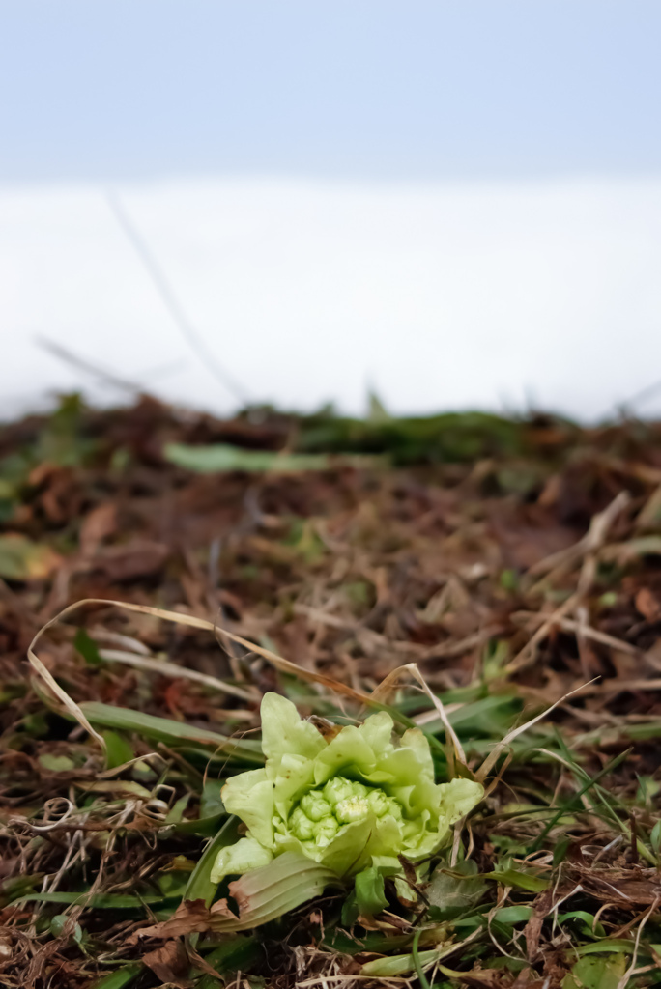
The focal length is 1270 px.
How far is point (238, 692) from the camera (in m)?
0.424
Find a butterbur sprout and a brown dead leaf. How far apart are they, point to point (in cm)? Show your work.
Butterbur sprout: at (340, 796), depth ≈ 33.6 cm
Brown dead leaf: at (187, 919), depth ≈ 33.2 cm
Offset across the image ≈ 5.1 cm
Depth offset = 33.6 − 33.2 = 0.4 cm
Straight-line distance = √(offset across the image² + depth offset²) = √(5.1² + 0.4²) = 5.1 cm
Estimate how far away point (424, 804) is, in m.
0.340
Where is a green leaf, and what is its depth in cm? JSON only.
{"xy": [171, 731], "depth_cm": 38.7}
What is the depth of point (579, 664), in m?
0.466
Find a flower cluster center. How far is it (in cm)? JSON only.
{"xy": [338, 809], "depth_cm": 33.4}
